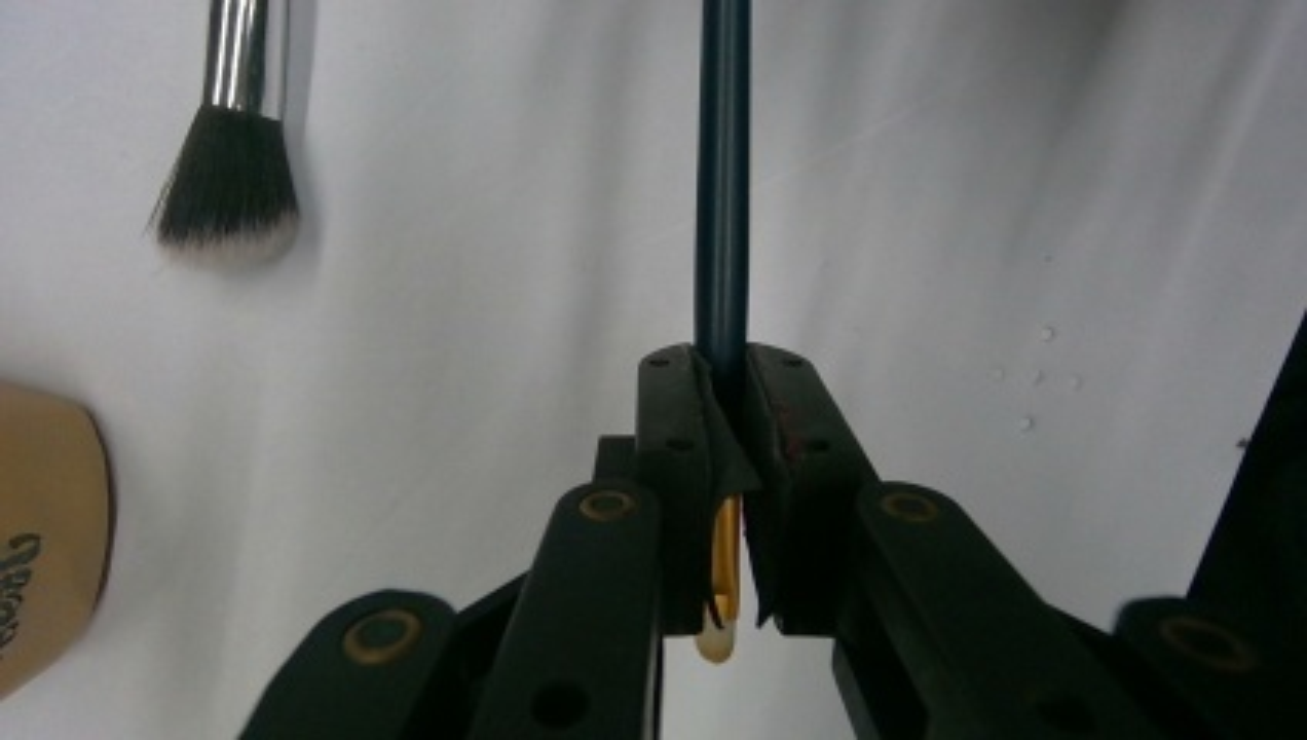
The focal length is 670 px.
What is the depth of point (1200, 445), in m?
0.163
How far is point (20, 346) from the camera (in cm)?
16.5
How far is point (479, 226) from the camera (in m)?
0.158
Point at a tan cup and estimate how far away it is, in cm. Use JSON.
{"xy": [44, 534], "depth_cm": 14.9}
